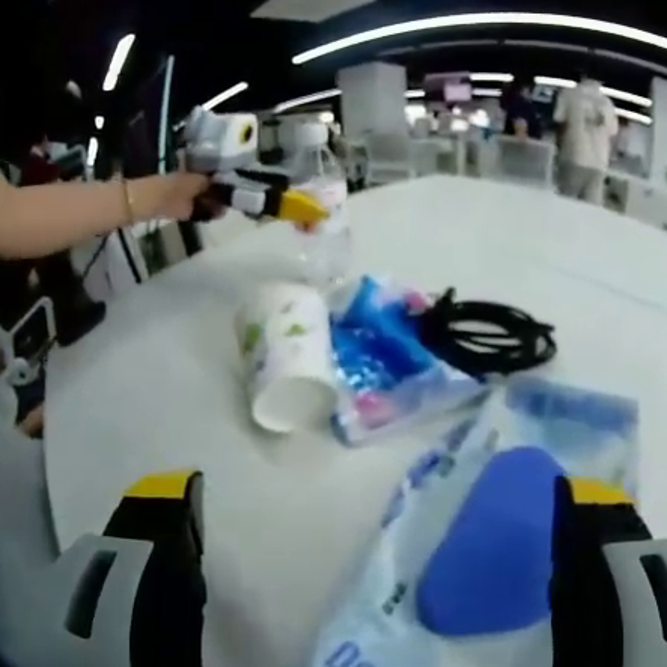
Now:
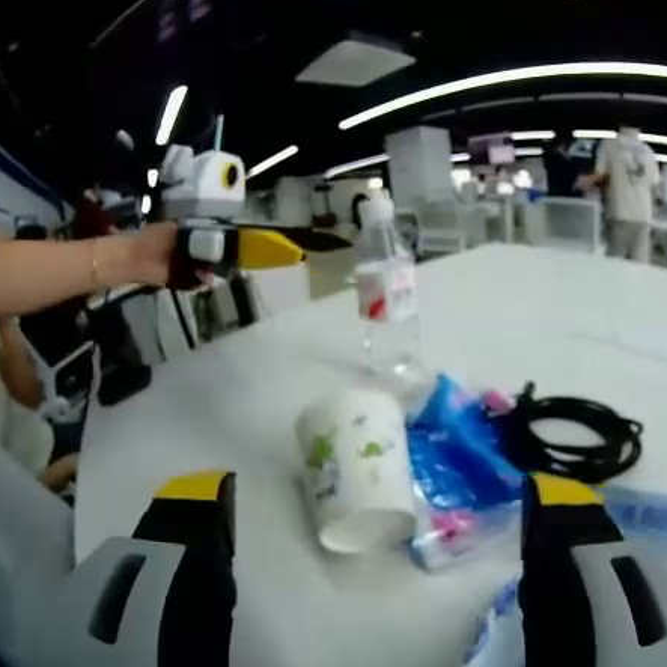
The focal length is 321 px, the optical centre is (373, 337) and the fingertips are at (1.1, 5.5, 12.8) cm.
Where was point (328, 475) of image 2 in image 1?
[258, 354]
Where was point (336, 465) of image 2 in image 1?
[265, 345]
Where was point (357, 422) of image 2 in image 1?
[285, 310]
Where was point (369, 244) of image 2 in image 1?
[302, 166]
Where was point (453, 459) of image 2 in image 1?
[374, 348]
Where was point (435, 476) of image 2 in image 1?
[358, 363]
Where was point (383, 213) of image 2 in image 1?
[317, 137]
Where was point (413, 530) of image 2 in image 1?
[335, 406]
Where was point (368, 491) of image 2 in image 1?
[290, 361]
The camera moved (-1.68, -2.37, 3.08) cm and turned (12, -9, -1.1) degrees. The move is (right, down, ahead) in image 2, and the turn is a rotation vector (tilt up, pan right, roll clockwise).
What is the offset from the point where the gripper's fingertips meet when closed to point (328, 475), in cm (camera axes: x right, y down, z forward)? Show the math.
Same point in image 1: (258, 354)
Lens distortion: too large to triangulate
Depth: about 15.1 cm
Right of the camera: about -2.3 cm
Down from the camera: about 7.0 cm
From the fingertips = (right, down, depth) - fingertips = (-2.3, 7.0, 15.1) - (1.1, 5.5, 12.8) = (-3.4, 1.5, 2.3) cm
Between the fingers? no
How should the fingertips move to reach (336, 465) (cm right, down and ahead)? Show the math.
Same point in image 1: (265, 345)
Lens distortion: too large to triangulate
Depth: about 15.3 cm
Right of the camera: about -1.9 cm
Down from the camera: about 6.5 cm
From the fingertips = (right, down, depth) - fingertips = (-1.9, 6.5, 15.3) - (1.1, 5.5, 12.8) = (-3.0, 1.0, 2.5) cm
Between the fingers? no
